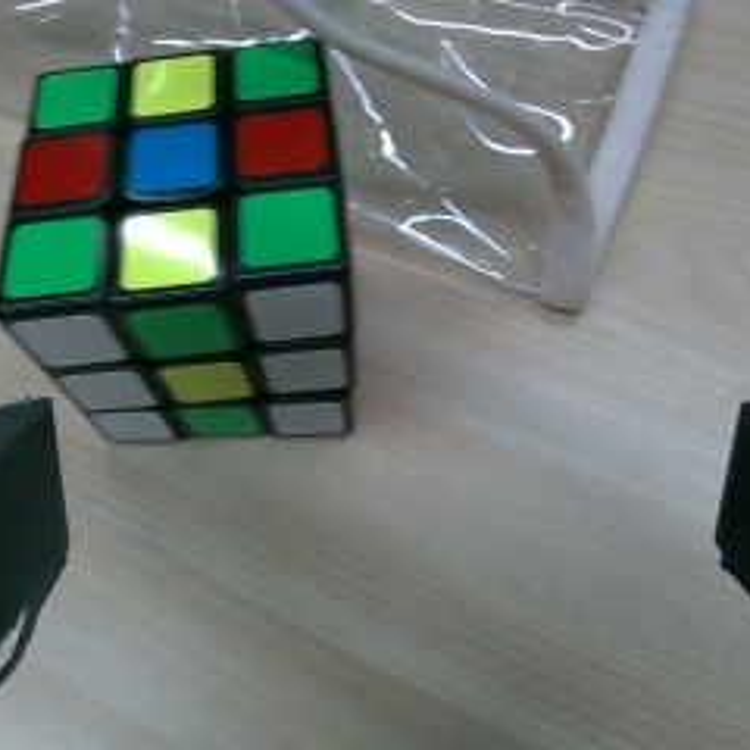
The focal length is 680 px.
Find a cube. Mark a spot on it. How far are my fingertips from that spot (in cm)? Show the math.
Where the fingertips would meet: at (380, 414), depth ≈ 11.2 cm
Cube: at (173, 254), depth ≈ 10.6 cm
Forward = object depth − fingertip depth = 10.6 − 11.2 = -0.6 cm
Right of the fingertips ≈ -3.3 cm
Down from the fingertips ≈ -2.5 cm
Total distance = √(forward² + right² + down²) = √((-0.6)² + (-3.3)² + (-2.5)²) = 4.2 cm
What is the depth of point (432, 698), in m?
0.124
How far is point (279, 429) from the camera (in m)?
0.146
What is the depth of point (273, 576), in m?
0.137
